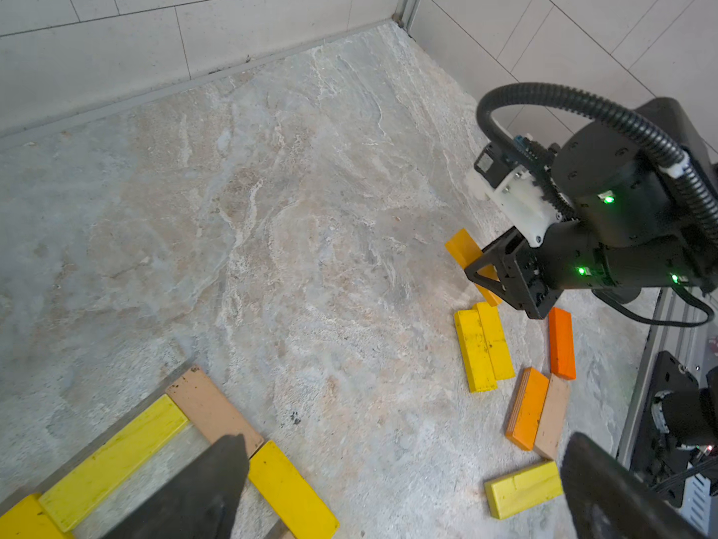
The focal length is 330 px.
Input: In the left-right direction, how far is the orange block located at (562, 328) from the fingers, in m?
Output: Something like 0.219 meters right.
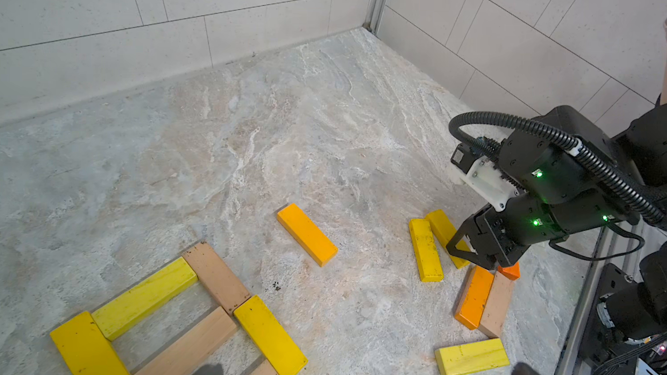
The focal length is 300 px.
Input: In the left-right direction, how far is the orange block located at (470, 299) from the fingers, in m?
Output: Something like 0.142 meters right.
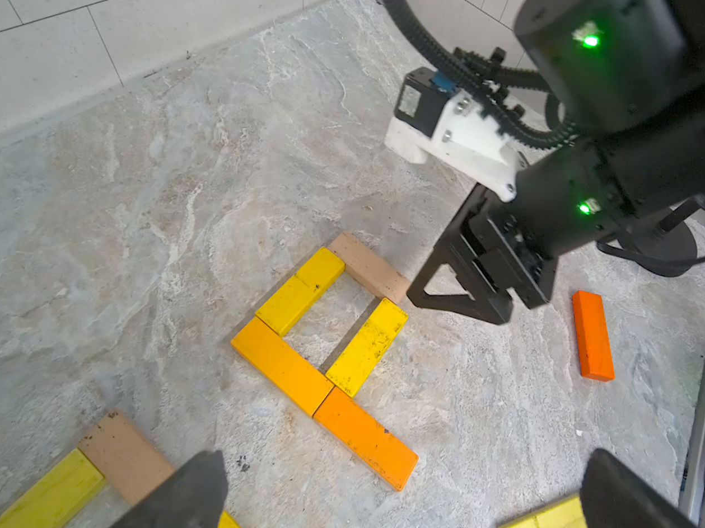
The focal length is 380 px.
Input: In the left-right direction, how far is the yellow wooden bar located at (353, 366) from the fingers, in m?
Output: Something like 0.042 meters left.
